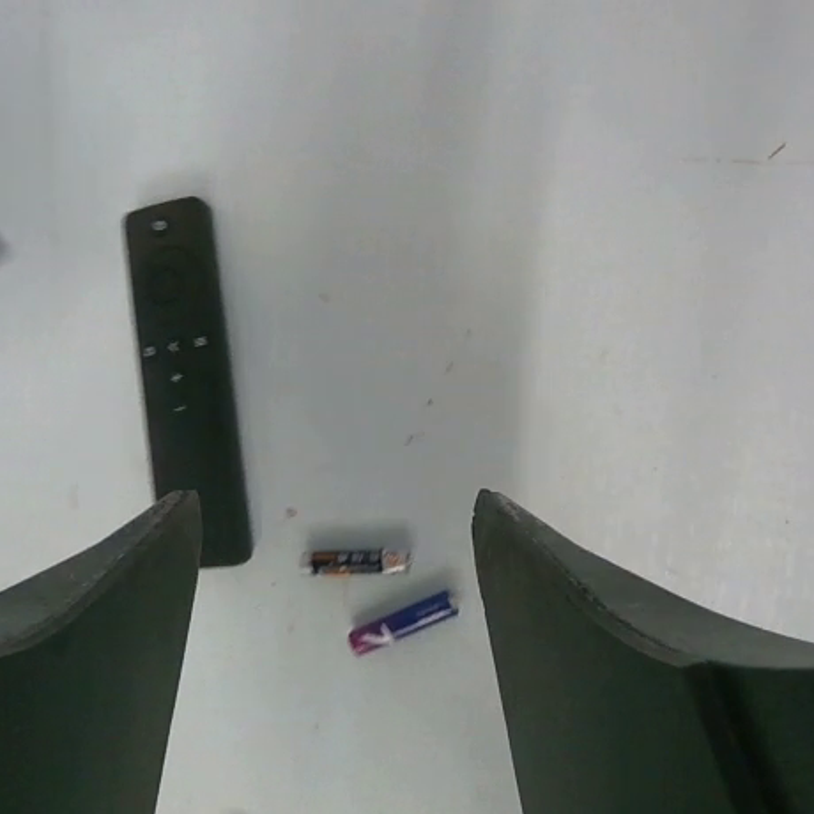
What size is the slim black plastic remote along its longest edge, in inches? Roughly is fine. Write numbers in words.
Six inches.

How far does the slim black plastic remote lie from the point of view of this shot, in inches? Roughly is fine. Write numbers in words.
Eleven inches.

